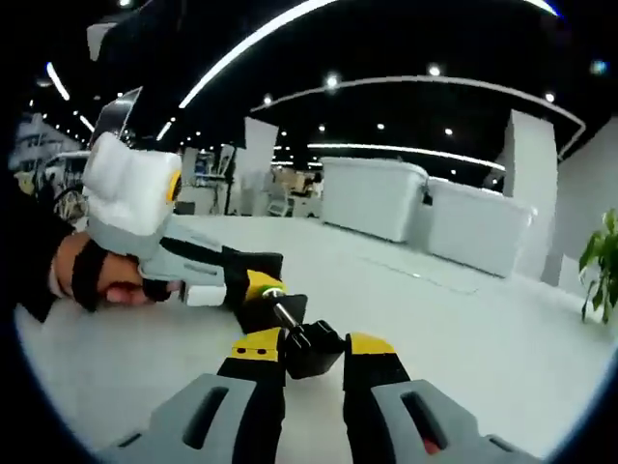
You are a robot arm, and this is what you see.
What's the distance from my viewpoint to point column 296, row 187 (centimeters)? 418.3
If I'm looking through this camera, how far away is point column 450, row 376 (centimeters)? 11.0
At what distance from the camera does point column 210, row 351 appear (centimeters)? 11.0
